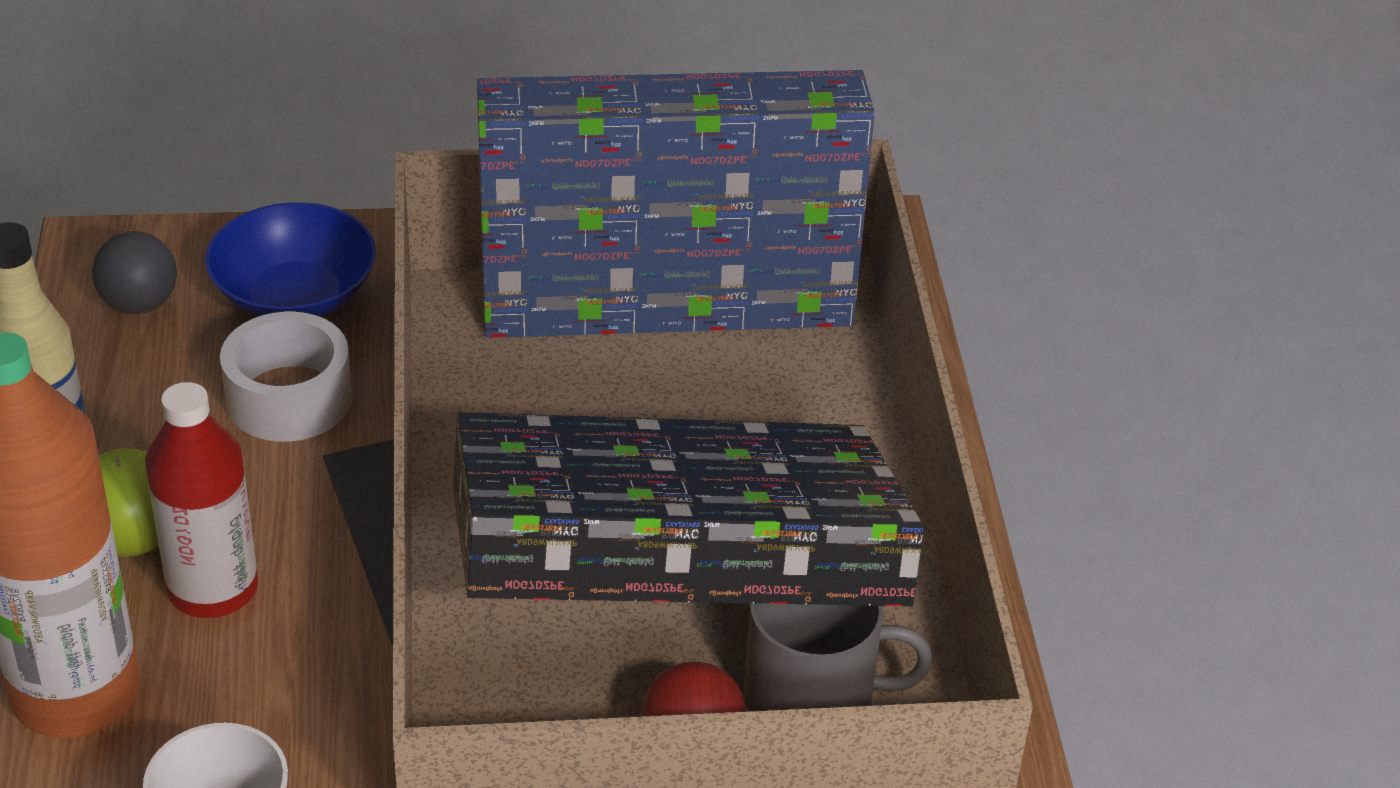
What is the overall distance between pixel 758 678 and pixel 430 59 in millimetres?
2005

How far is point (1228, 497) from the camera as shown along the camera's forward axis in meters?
2.805

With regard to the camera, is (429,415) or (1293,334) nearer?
(429,415)

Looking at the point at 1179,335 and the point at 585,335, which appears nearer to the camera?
the point at 585,335

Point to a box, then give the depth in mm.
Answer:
(680, 511), 1505 mm

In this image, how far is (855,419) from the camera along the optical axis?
1836mm

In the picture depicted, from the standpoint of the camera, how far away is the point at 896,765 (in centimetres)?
150.2

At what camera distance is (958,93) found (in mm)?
3402

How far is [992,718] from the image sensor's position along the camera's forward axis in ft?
4.850

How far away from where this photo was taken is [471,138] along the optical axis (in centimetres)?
327.6

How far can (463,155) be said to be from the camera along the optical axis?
187.6 cm

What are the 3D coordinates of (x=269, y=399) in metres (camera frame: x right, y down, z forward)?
(-0.325, 0.004, 1.767)

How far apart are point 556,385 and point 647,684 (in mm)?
315

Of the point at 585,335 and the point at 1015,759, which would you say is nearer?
the point at 1015,759

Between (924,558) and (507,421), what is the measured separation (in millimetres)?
331

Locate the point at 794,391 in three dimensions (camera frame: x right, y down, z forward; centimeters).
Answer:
(7.5, -0.2, 185.7)

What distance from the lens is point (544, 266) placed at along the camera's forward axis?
1845mm

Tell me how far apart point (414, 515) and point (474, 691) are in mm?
177
